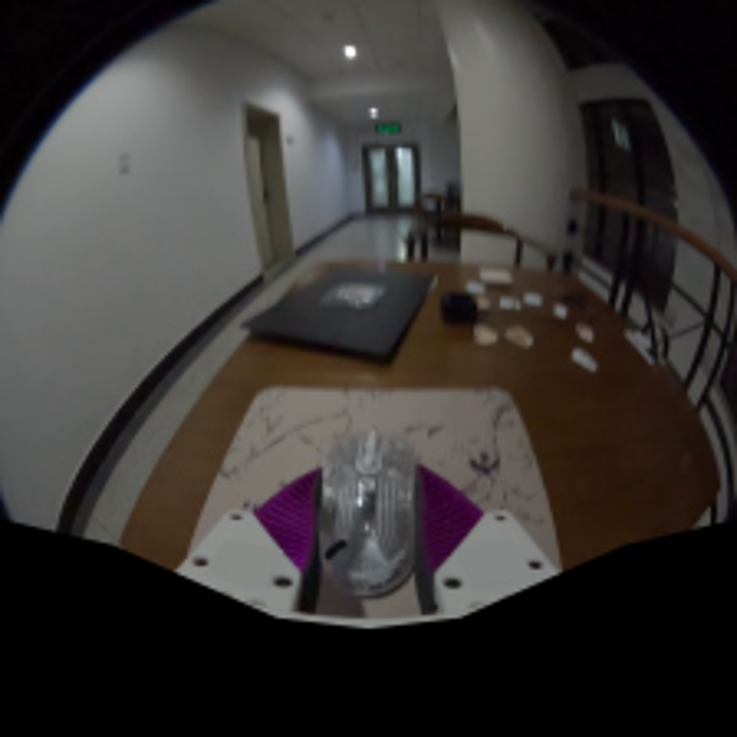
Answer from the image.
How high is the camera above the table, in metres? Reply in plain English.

The camera is at 0.19 m.

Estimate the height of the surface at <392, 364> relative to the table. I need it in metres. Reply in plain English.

Its height is 0.00 m.

